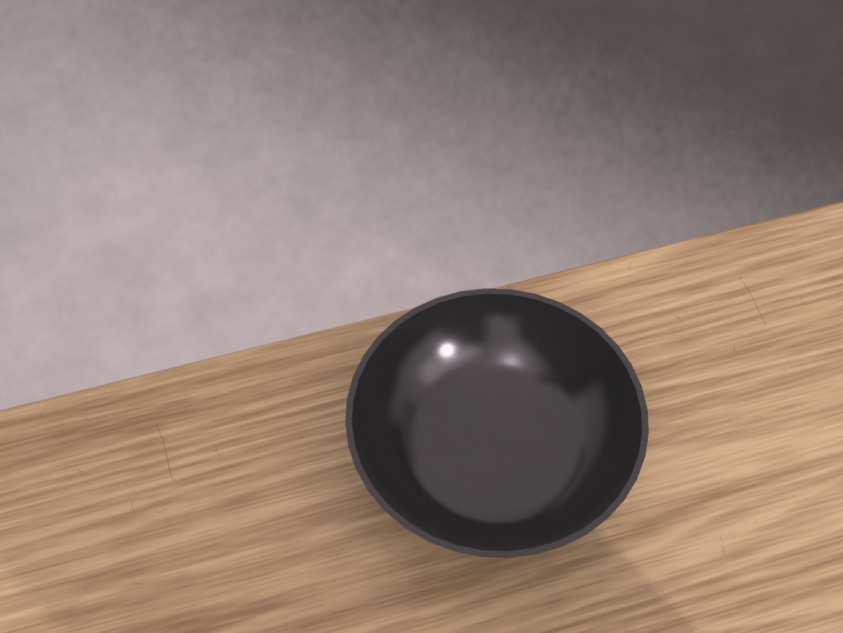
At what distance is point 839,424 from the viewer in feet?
2.284

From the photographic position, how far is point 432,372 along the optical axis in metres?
0.697

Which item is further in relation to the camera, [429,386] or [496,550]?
[429,386]

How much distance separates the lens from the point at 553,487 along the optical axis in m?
0.673

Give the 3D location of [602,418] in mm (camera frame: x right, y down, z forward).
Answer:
(84, 47, 680)

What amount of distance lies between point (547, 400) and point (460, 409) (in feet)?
0.137

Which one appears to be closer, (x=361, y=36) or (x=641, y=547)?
(x=641, y=547)

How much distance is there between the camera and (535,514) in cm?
66.4

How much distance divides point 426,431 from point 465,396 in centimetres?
2.6

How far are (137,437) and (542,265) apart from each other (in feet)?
4.000

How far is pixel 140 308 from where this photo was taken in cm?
183.1

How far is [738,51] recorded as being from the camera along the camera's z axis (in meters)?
2.060

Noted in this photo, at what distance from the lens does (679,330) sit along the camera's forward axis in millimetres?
723

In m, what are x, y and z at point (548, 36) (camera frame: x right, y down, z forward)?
(0.179, -0.394, 2.072)

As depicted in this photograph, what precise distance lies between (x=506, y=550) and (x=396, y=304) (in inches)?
47.65

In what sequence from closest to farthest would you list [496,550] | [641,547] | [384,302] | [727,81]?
1. [496,550]
2. [641,547]
3. [384,302]
4. [727,81]

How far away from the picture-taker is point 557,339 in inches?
27.30

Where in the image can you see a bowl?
(496, 423)
